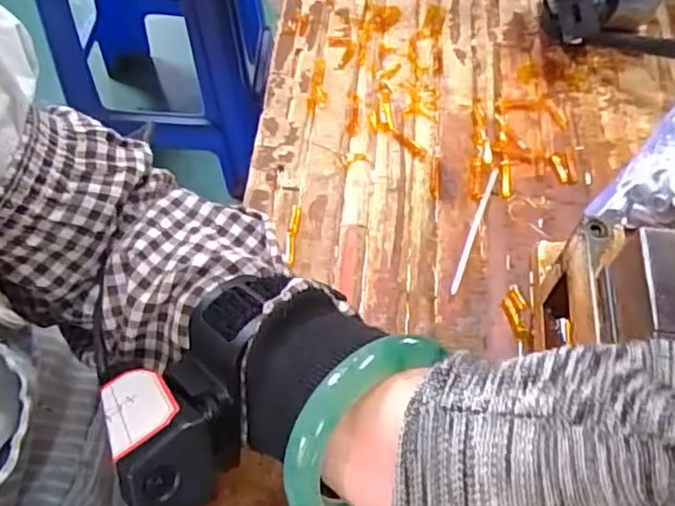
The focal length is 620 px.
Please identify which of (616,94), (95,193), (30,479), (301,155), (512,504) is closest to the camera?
(512,504)

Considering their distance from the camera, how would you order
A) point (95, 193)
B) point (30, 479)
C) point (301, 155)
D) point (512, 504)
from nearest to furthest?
point (512, 504), point (95, 193), point (30, 479), point (301, 155)

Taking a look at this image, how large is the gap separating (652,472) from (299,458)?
0.295 ft

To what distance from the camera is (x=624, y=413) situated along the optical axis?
0.137 meters

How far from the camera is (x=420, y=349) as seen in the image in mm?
189

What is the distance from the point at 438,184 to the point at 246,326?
24.2 centimetres

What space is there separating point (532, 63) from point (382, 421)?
0.403 metres

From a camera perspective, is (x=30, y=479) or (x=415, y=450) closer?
(x=415, y=450)

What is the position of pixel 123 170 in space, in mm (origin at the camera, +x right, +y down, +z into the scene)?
(-96, -37, 276)

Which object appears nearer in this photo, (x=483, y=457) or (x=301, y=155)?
(x=483, y=457)

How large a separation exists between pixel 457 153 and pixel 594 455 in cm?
32.8

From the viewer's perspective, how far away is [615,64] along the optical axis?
498mm

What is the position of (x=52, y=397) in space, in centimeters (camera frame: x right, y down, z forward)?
(-17.6, 8.9, 38.1)

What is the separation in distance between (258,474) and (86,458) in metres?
0.136

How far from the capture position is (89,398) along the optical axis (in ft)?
1.319

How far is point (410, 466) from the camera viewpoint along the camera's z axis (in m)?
0.158

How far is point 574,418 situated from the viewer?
0.465 ft

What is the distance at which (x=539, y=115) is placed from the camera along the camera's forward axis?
1.523 feet

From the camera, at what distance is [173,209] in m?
0.283

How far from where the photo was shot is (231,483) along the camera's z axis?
0.311 m

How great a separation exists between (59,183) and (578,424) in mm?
218

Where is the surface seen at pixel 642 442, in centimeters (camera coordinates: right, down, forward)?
(6.6, 4.1, 13.2)

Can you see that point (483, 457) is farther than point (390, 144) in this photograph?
No
